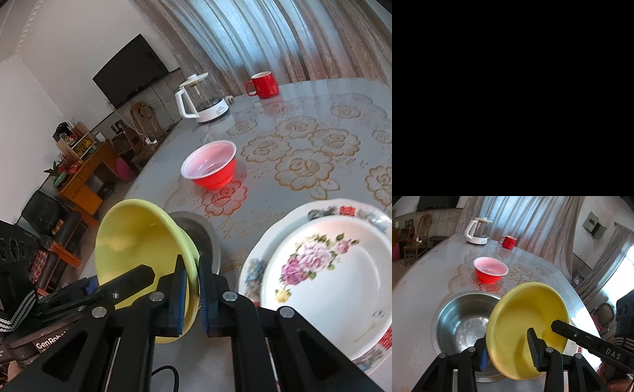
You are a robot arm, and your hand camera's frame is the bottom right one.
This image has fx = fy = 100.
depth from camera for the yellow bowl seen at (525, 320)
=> 5.0 inches.
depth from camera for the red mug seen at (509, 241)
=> 24.7 inches.
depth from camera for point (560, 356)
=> 2.4 inches.
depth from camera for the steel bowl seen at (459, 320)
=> 7.1 inches.
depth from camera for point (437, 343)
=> 3.9 inches.
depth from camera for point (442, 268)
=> 11.1 inches.
